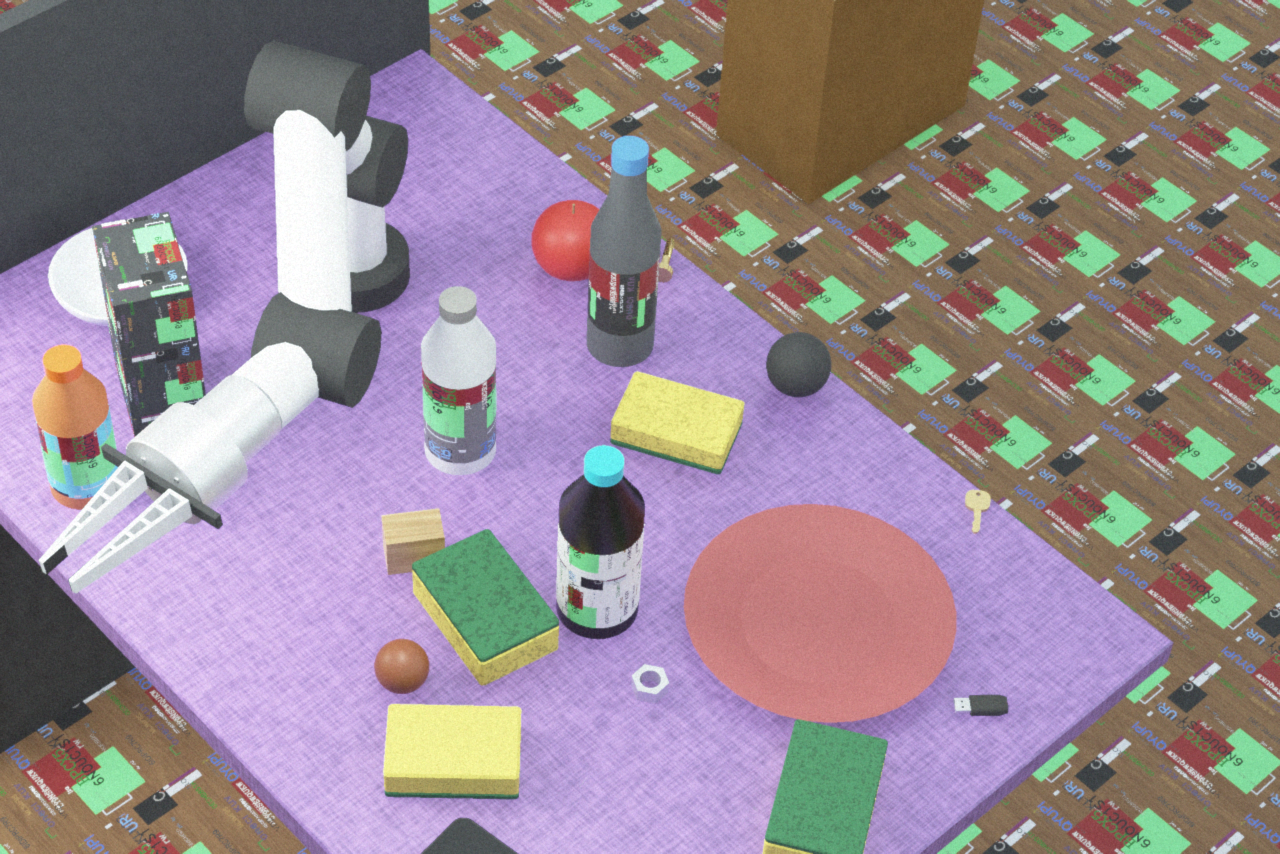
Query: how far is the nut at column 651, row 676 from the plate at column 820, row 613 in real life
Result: 0.5 ft
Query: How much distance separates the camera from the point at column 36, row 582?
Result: 8.3 ft
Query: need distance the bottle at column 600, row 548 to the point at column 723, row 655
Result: 0.5 ft
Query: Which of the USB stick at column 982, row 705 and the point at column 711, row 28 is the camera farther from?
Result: the point at column 711, row 28
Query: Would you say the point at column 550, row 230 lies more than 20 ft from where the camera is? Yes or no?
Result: no
